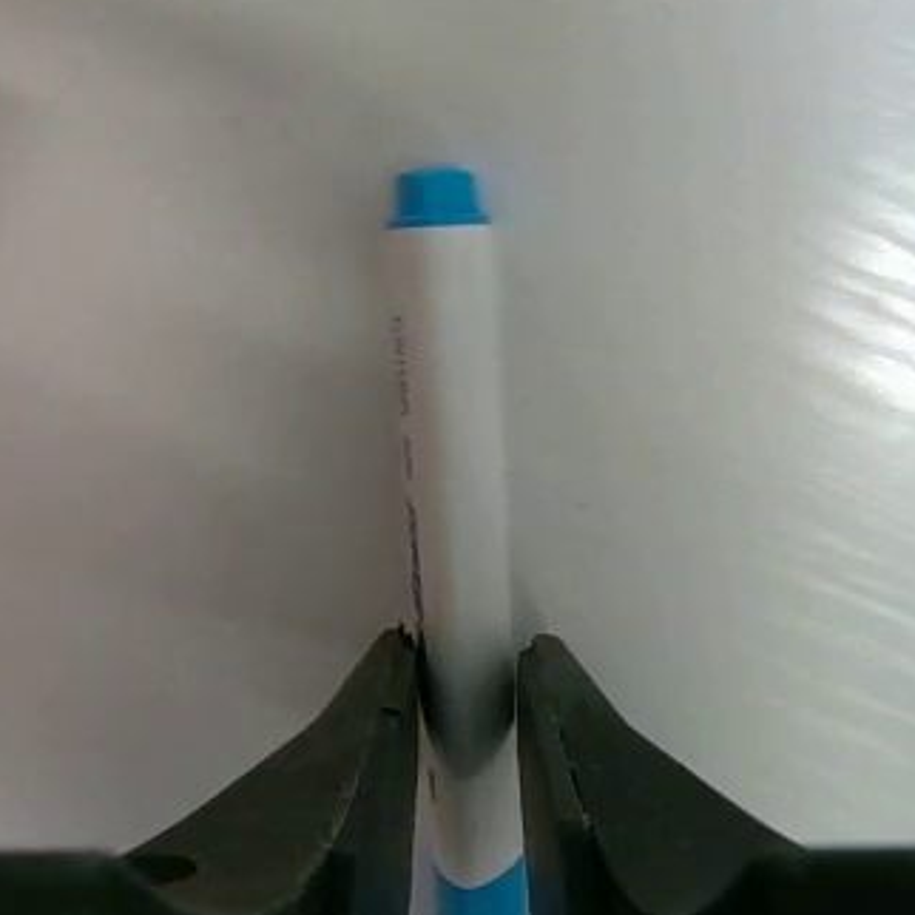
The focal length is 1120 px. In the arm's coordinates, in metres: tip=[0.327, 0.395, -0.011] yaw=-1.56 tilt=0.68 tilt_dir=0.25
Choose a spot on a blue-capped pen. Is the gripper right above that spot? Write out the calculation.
Blue-capped pen: pixel (461, 484)
Spot straight below the gripper: (468, 656)
Offset right in the picture ≈ 0.002 m
Offset up in the picture ≈ 0.026 m
Picture right, in the arm's axes = (cos(yaw), sin(yaw)) = (cos(-1.56), sin(-1.56)) = (0.011, -1.000)
Picture up, in the arm's axes = (-sin(yaw), cos(yaw)) = (1.000, 0.011)
Move = offset right · picture right + offset up · picture up = 0.002 · (0.011, -1.000) + 0.026 · (1.000, 0.011) = (0.026, -0.002) m
New position = tip + move = (0.327, 0.395) + (0.026, -0.002) = (0.353, 0.393) m
Distance to move = √(0.026² + (-0.002)²) = 0.026 m
Lined up (within 0.02 m)? 0.026 ≥ 0.02, so no
